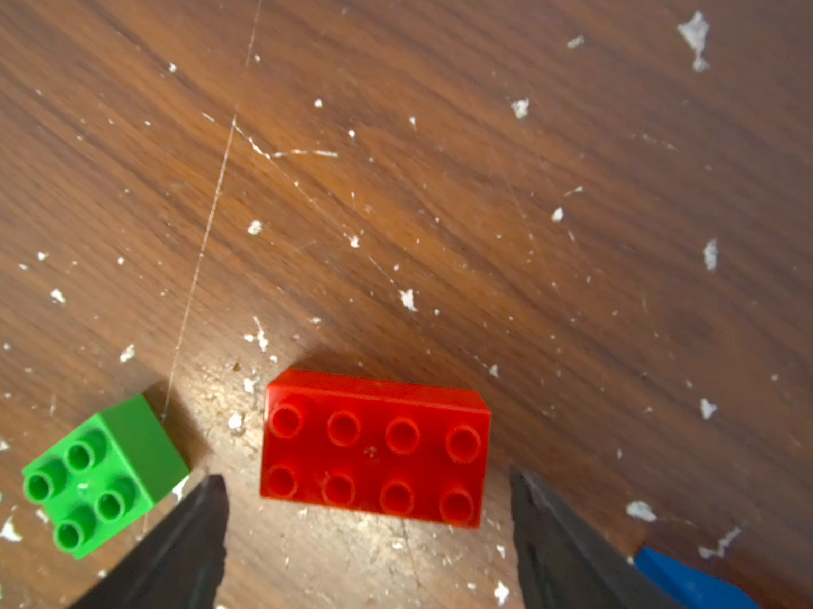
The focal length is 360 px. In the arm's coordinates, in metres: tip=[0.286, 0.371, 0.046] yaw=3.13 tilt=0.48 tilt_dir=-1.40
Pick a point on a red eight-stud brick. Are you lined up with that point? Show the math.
Red eight-stud brick: pixel (374, 450)
Where the gripper would land: (362, 487)
Error right in the image ≈ 0.004 m
Error up in the image ≈ 0.010 m
Image right, in the arm's axes = (cos(yaw), sin(yaw)) = (cos(3.13), sin(3.13)) = (-1.000, 0.012)
Image up, in the arm's axes = (-sin(yaw), cos(yaw)) = (-0.012, -1.000)
Move = error right × image right + error up × image up = 0.004 × (-1.000, 0.012) + 0.010 × (-0.012, -1.000) = (-0.004, -0.010) m
New position = tip + move = (0.286, 0.371) + (-0.004, -0.010) = (0.282, 0.361) m
Length of the move = √((-0.004)² + (-0.010)²) = 0.011 m
Lined up (within 0.02 m)? 0.011 < 0.02, so yes
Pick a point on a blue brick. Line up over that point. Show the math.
Blue brick: pixel (691, 581)
Where the gripper would land: (362, 487)
Error right in the image ≈ 0.097 m
Error up in the image ≈ -0.029 m
Image right, in the arm's axes = (cos(yaw), sin(yaw)) = (cos(3.13), sin(3.13)) = (-1.000, 0.012)
Image up, in the arm's axes = (-sin(yaw), cos(yaw)) = (-0.012, -1.000)
Move = error right × image right + error up × image up = 0.097 × (-1.000, 0.012) + (-0.029) × (-0.012, -1.000) = (-0.097, 0.030) m
New position = tip + move = (0.286, 0.371) + (-0.097, 0.030) = (0.189, 0.401) m
Length of the move = √((-0.097)² + 0.030²) = 0.102 m
Lined up to begin with (within 0.02 m)? 0.102 ≥ 0.02, so no
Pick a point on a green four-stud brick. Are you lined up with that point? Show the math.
Green four-stud brick: pixel (105, 478)
Where the gripper would land: (362, 487)
Error right in the image ≈ -0.077 m
Error up in the image ≈ -0.001 m
Image right, in the arm's axes = (cos(yaw), sin(yaw)) = (cos(3.13), sin(3.13)) = (-1.000, 0.012)
Image up, in the arm's axes = (-sin(yaw), cos(yaw)) = (-0.012, -1.000)
Move = error right × image right + error up × image up = -0.077 × (-1.000, 0.012) + (-0.001) × (-0.012, -1.000) = (0.077, 0.000) m
New position = tip + move = (0.286, 0.371) + (0.077, 0.000) = (0.363, 0.371) m
Length of the move = √(0.077² + 0.000²) = 0.077 m
Lined up (within 0.02 m)? 0.077 ≥ 0.02, so no
